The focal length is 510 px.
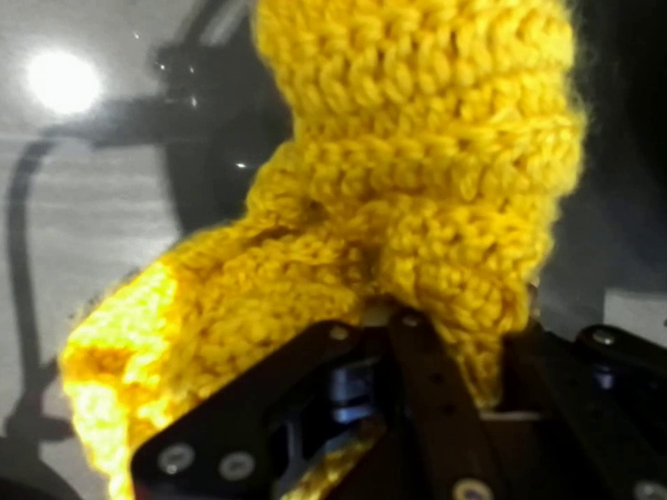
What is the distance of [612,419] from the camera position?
8.5 centimetres

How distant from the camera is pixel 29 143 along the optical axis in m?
0.16

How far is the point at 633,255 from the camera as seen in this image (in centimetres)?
19.3

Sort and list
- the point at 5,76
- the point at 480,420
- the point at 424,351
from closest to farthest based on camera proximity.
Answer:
the point at 480,420 → the point at 424,351 → the point at 5,76

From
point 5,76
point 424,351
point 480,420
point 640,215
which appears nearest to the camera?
point 480,420

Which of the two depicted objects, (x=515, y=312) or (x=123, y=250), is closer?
(x=515, y=312)

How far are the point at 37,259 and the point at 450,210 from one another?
0.429 ft

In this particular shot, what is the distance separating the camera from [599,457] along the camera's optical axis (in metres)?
0.08

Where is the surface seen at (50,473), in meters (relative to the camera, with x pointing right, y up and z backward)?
(-0.093, -0.074, -0.170)

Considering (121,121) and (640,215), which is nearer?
(121,121)

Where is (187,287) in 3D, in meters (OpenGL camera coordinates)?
(-0.039, -0.010, -0.139)

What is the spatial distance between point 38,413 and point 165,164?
0.297 ft

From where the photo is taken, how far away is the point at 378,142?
0.13m

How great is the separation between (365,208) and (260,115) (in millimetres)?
61

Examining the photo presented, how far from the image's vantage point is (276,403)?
3.77 inches

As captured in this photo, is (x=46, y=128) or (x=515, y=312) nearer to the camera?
(x=515, y=312)

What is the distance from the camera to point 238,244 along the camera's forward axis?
142 mm

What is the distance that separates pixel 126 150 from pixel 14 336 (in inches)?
2.74

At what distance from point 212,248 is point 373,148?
0.171 ft

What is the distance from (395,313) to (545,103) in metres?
0.06

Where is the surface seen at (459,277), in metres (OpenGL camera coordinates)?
(0.030, -0.007, -0.121)

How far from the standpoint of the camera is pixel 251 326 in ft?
0.42

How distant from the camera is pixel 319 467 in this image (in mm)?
114
